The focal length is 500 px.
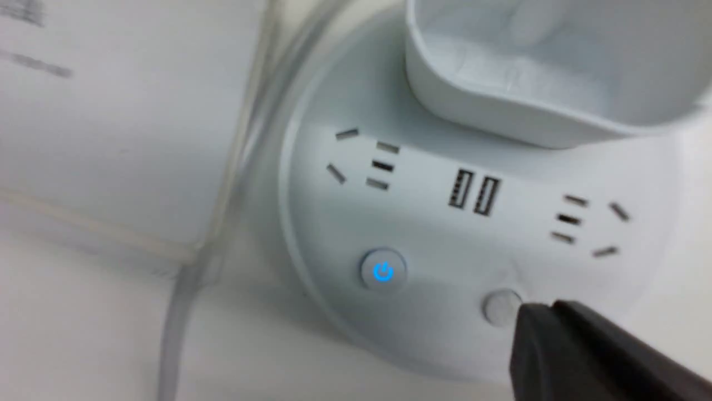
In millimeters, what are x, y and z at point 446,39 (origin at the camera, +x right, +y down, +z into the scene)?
(26, -54, 162)

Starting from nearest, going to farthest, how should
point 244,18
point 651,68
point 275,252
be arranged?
point 651,68, point 244,18, point 275,252

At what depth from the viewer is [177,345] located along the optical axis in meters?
0.212

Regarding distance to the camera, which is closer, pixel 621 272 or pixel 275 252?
pixel 621 272

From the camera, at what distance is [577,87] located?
16.2 cm

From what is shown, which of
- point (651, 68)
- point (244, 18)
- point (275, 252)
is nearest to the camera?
point (651, 68)

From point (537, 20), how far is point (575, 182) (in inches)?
2.04

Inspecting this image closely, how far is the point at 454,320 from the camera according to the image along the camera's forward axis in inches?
6.73

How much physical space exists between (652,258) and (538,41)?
80mm

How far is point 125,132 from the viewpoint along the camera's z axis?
16.3cm

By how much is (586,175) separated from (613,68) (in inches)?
1.36

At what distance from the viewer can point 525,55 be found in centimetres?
16.1

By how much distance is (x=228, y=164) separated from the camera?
0.164 m

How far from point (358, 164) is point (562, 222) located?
0.227 feet

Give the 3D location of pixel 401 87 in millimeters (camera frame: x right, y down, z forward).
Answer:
(11, -39, 163)

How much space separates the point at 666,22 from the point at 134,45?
5.89 inches

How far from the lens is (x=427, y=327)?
172 mm

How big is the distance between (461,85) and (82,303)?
18.7 cm

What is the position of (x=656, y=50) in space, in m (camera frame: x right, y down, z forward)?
(0.074, -0.041, 0.129)

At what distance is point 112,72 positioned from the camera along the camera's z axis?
16.2 centimetres

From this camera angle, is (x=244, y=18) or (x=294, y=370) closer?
(x=244, y=18)

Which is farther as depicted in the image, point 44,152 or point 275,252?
point 275,252

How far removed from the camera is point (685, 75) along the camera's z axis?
0.116 meters
